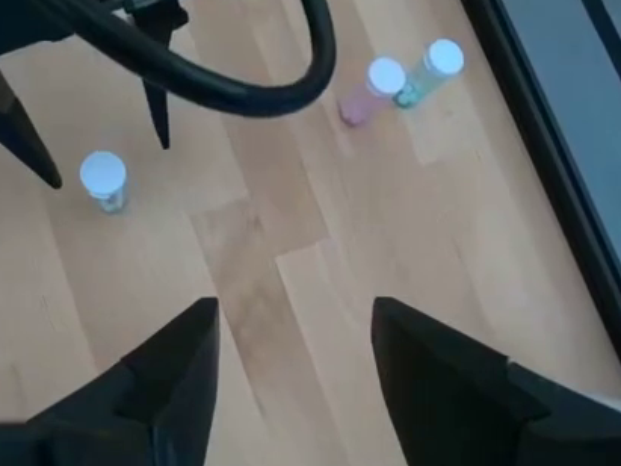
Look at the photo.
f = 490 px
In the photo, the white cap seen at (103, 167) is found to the left of the gripper.
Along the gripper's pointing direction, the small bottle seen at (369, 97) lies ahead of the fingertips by 26.1 cm.
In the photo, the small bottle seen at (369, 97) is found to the right of the gripper.
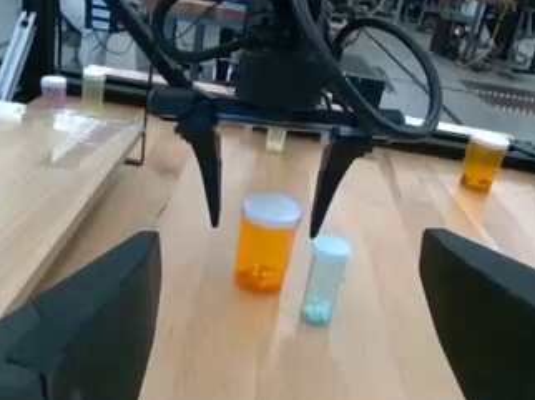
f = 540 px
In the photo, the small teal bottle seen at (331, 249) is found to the right of the gripper.
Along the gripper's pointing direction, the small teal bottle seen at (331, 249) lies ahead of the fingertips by 22.7 cm.
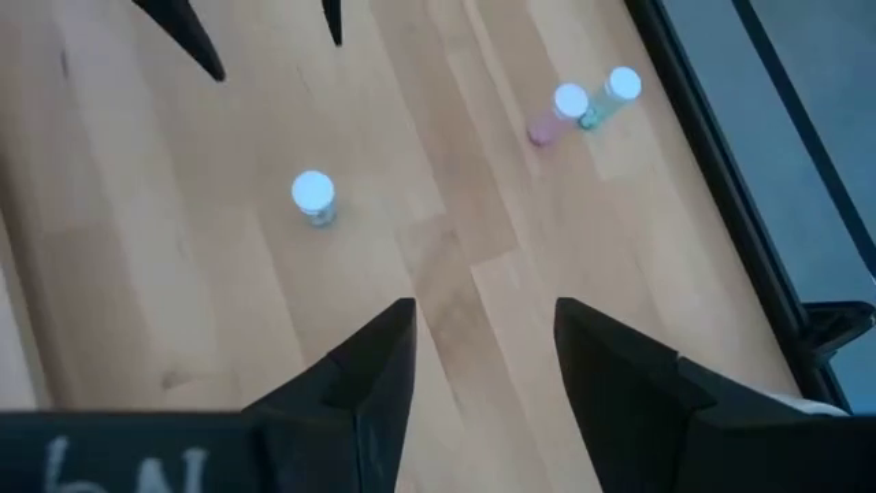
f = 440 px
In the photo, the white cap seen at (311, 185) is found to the left of the gripper.
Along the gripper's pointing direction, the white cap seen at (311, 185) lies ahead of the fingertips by 18.3 cm.
